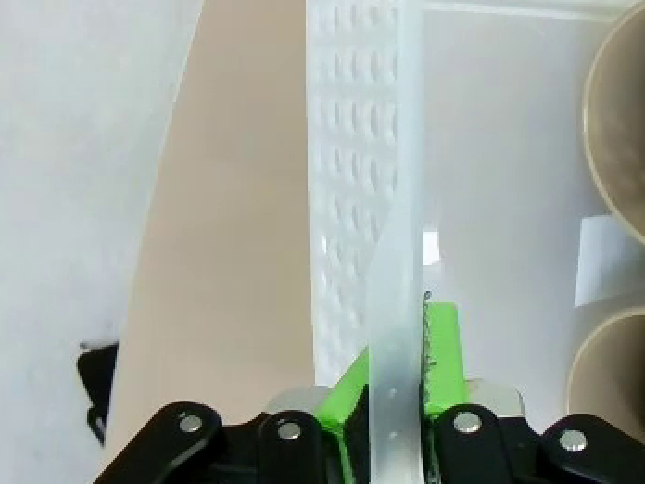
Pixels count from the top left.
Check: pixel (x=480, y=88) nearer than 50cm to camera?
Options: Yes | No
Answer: Yes
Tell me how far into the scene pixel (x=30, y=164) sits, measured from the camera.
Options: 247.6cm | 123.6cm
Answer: 123.6cm
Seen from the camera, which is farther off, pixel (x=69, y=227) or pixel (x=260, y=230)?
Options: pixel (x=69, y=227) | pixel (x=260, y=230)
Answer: pixel (x=69, y=227)
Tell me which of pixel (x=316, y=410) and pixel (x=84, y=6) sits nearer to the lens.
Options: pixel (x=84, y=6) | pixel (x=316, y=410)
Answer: pixel (x=316, y=410)
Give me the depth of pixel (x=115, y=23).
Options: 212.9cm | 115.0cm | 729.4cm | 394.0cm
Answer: 115.0cm
